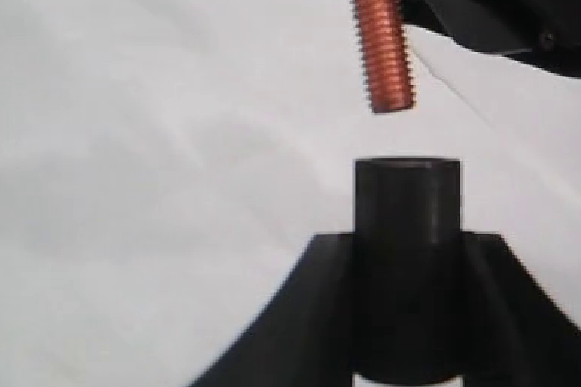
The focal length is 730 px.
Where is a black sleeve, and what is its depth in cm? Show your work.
Pixel: (407, 213)
Opposite edges: (408, 158), (408, 384)
Apparent size = 384 - 158 = 226 px
True size: about 3.2 cm
Depth = focal length * true size / apparent size = 730 * 3.2 / 226 = 10.3 cm
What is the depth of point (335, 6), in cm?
78.3
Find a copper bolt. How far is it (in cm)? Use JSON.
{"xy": [370, 12], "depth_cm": 12.1}
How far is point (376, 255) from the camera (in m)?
0.11
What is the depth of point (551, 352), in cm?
8.1
